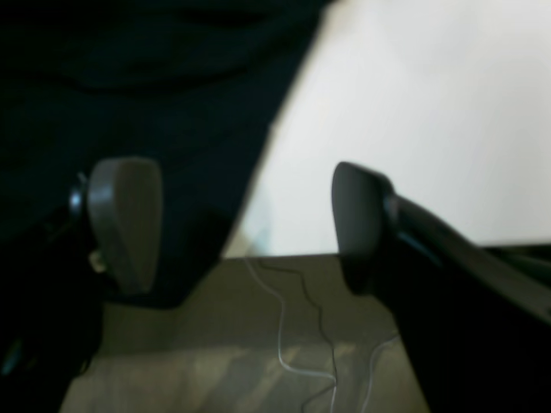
How far away from the viewer does the surface at (8, 187) sit?

12.8 cm.

Along the viewing direction, how far away is the surface at (295, 24)?

14.8 cm.

Estimate the true distance between the surface at (295, 24) and the surface at (442, 202).

12.4 cm.

